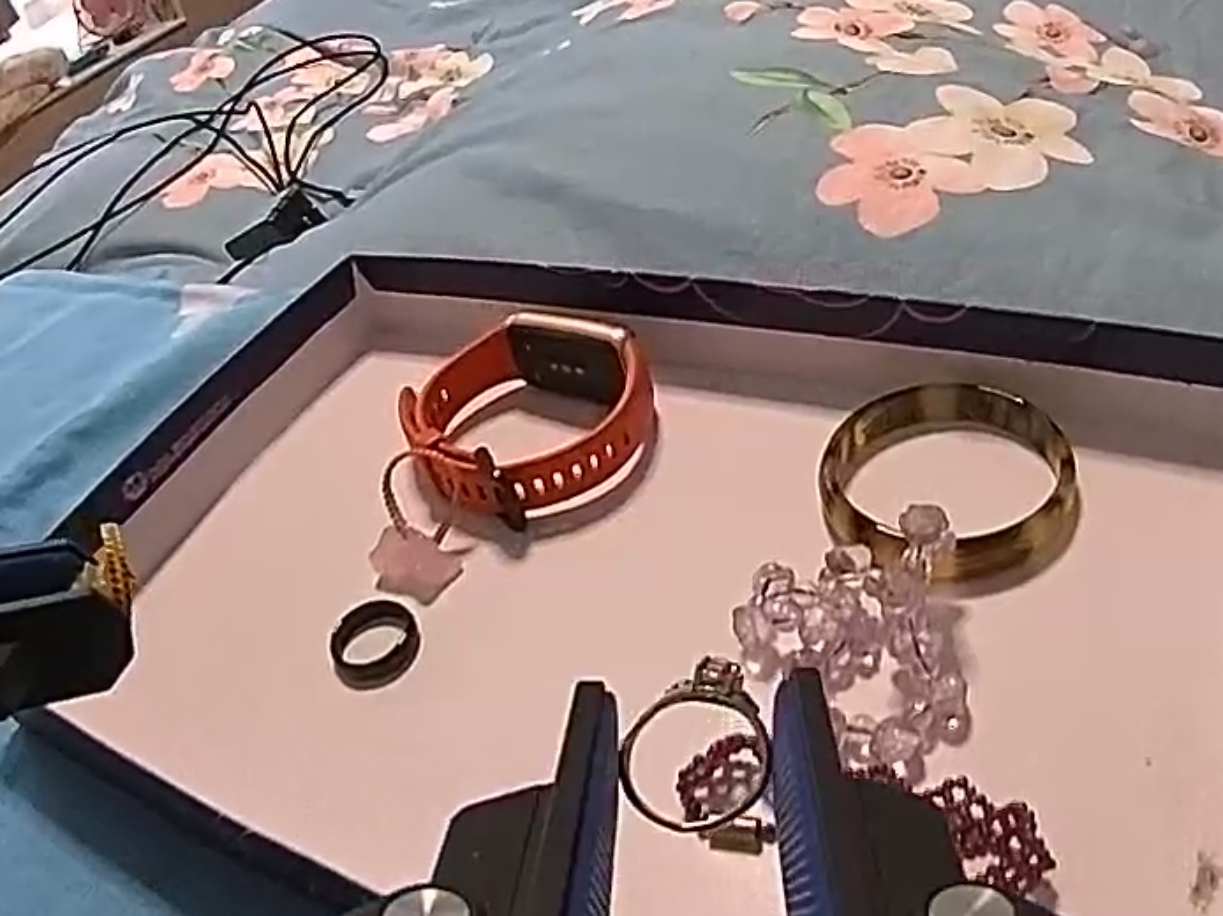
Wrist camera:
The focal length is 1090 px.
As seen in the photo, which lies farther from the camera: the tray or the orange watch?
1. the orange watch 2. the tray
1. the orange watch
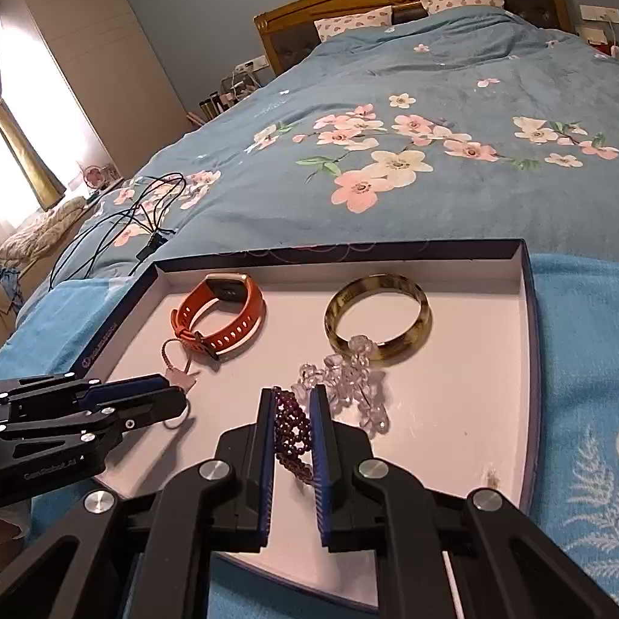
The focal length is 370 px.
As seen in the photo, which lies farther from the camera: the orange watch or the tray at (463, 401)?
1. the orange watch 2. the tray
1. the orange watch
